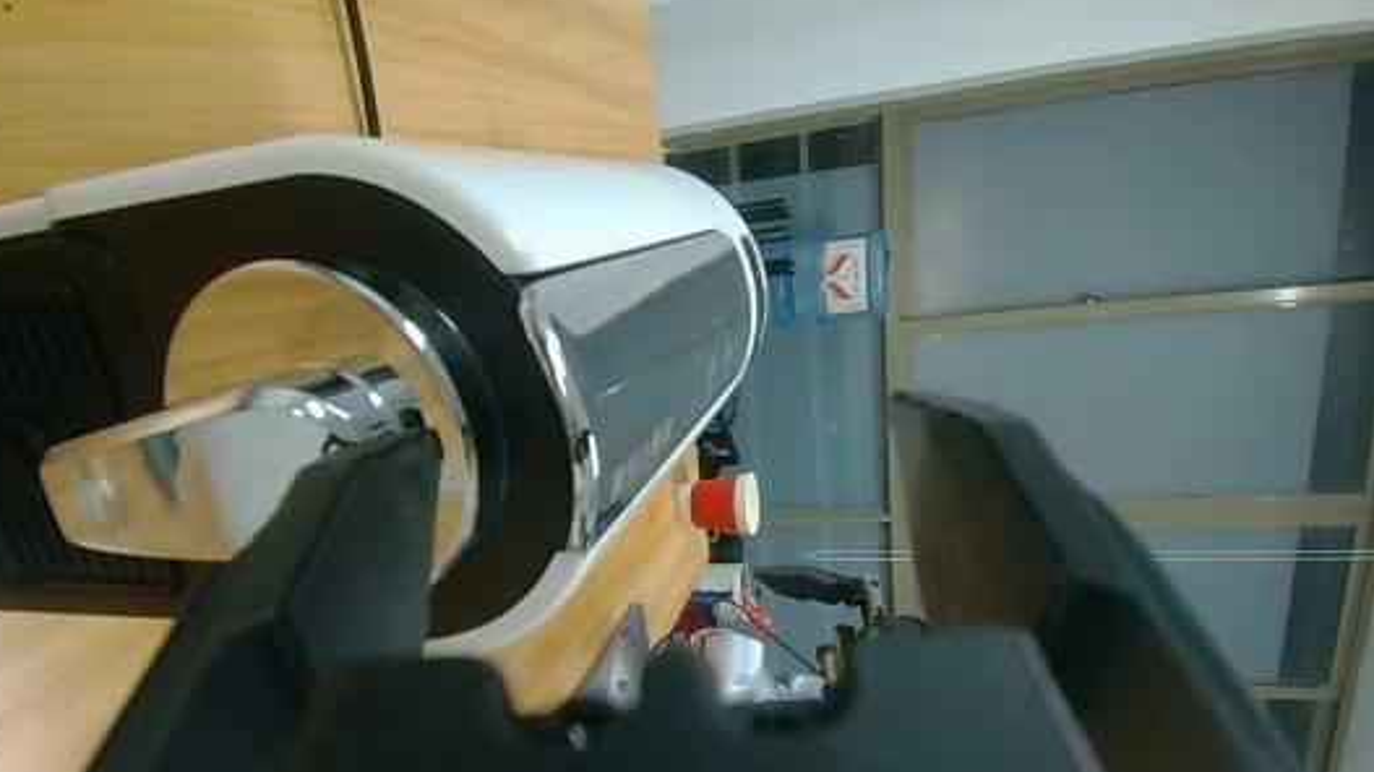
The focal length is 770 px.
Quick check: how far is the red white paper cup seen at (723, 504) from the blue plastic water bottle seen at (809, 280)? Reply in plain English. They're about 136.7 centimetres apart.
